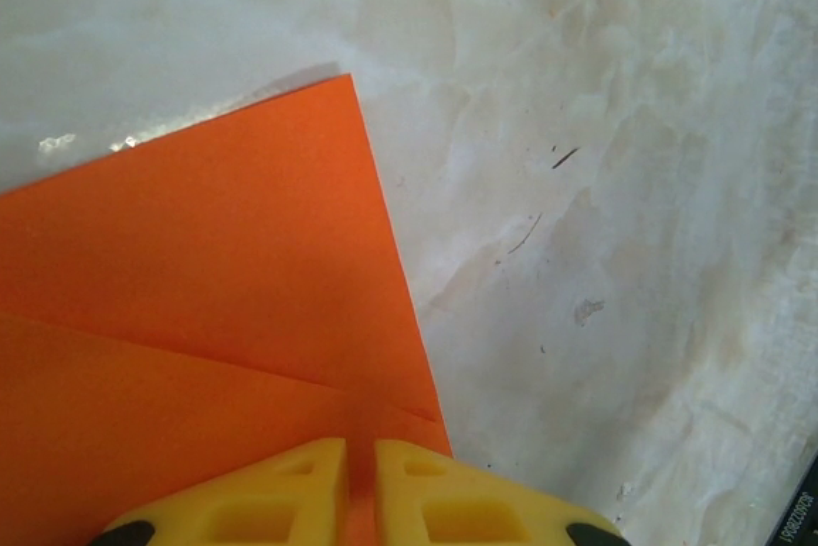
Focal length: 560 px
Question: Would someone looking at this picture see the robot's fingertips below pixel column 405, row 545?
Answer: No.

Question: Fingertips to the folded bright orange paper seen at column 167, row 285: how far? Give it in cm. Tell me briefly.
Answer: Something like 4.6 cm.

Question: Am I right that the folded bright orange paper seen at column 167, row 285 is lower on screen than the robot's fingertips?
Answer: No.

